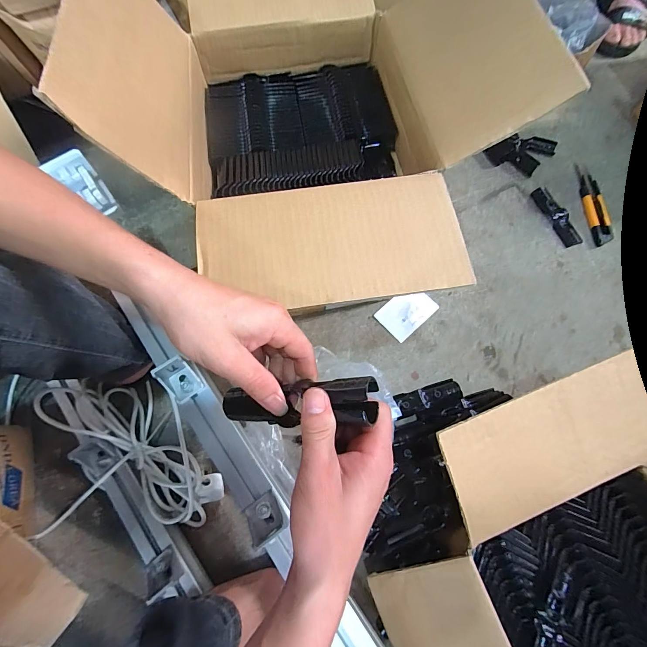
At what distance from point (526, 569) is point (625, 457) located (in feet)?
0.574

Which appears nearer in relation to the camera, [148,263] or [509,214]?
[148,263]

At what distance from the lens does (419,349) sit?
1.919ft

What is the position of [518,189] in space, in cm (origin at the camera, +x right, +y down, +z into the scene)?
(38.7, -26.5, 68.7)

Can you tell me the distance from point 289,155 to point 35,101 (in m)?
0.508

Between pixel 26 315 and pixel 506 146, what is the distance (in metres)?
0.816

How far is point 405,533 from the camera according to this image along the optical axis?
0.444 meters

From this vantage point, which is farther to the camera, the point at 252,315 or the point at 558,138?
the point at 558,138

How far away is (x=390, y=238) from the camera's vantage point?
1.143ft

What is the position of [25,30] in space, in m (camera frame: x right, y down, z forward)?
(-0.451, -0.444, 0.525)

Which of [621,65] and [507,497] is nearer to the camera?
[507,497]

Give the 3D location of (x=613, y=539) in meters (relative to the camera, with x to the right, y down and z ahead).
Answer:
(0.353, 0.263, 0.421)

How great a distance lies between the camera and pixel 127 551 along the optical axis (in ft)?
1.611

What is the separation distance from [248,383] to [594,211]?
2.419 feet

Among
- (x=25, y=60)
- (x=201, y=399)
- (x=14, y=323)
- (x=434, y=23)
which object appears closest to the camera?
(x=14, y=323)

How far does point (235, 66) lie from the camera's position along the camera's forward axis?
0.531 meters

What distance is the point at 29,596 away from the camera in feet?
1.268

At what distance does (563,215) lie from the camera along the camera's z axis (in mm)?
648

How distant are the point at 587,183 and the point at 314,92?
552mm

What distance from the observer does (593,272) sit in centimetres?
62.0

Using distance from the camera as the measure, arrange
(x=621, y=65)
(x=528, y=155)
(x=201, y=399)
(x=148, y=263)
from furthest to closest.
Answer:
(x=621, y=65) > (x=528, y=155) > (x=201, y=399) > (x=148, y=263)

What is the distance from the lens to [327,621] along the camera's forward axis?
21.5cm

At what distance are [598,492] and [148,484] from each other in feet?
1.932
